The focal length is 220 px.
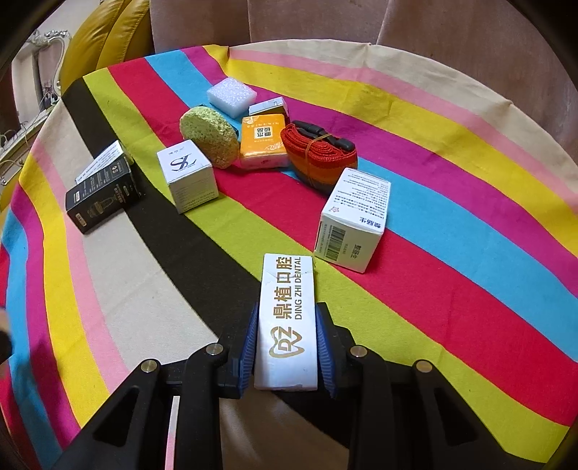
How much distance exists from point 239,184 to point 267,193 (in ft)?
0.10

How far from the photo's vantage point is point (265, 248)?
6.11 inches

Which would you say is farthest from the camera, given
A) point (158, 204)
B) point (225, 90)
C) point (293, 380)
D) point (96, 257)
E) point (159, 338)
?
point (225, 90)

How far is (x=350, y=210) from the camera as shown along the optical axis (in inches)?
4.96

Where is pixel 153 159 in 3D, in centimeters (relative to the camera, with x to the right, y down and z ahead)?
(-15.2, -10.3, 20.8)

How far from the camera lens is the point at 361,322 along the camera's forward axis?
122 millimetres

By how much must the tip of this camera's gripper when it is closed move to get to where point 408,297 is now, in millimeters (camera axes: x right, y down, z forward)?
(81, -4, 1)

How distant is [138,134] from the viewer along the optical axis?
0.20 metres

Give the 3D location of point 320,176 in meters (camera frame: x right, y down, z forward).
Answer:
(0.029, -0.060, 0.178)

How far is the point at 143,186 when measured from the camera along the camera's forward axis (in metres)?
0.20

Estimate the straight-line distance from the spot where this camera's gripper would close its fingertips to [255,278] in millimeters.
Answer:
30

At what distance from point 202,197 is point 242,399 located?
15.6 centimetres

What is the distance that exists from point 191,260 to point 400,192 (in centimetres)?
18.5

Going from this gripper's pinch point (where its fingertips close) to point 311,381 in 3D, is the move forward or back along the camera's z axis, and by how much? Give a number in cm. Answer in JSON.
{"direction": "back", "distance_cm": 4.7}

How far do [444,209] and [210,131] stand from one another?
0.746 feet

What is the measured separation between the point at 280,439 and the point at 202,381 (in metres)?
0.07

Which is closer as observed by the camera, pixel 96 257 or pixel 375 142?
pixel 96 257

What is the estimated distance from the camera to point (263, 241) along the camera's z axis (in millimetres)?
160

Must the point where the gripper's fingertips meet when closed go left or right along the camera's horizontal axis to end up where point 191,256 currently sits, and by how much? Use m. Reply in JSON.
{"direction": "left", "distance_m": 0.069}

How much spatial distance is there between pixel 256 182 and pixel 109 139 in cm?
19.9

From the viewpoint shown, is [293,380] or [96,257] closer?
[293,380]

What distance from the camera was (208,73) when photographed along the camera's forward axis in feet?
0.86

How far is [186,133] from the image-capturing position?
0.615 feet

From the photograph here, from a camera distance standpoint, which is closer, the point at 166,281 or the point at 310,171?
the point at 166,281

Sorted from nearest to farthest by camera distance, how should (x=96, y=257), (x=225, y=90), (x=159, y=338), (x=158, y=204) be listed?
(x=159, y=338) < (x=96, y=257) < (x=158, y=204) < (x=225, y=90)

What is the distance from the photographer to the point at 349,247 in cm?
13.0

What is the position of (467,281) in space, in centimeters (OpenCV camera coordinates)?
(14.1, 2.4, 13.0)
